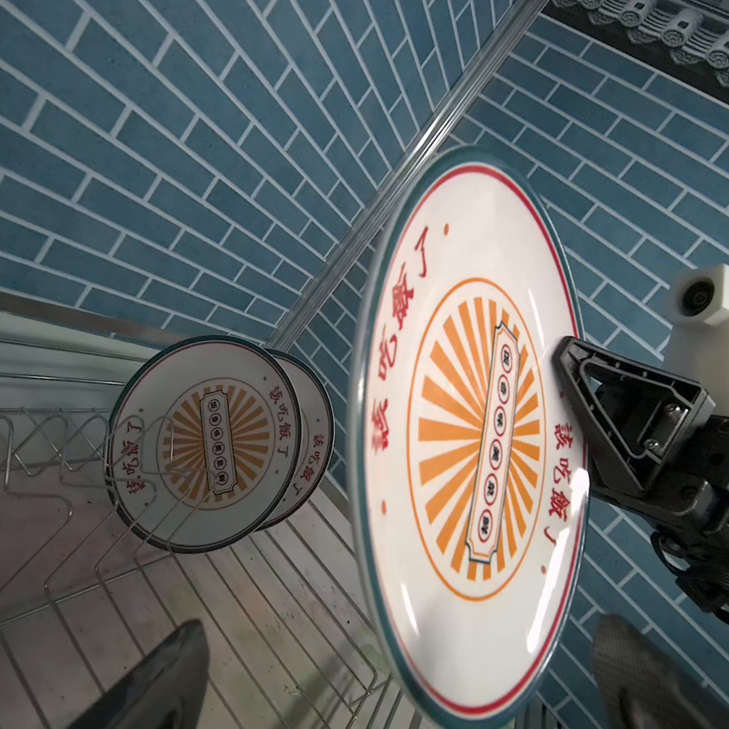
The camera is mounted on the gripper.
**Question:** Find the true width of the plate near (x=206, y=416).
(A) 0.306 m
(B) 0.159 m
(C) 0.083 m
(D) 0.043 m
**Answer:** B

